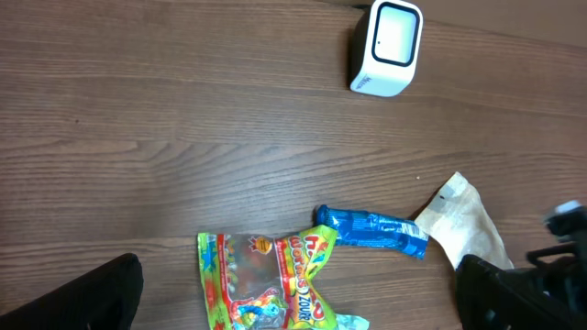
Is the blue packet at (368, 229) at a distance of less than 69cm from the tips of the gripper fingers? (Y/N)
Y.
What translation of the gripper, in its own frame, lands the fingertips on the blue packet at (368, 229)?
Right: 10.4cm, down: 19.3cm, forward: 26.7cm.
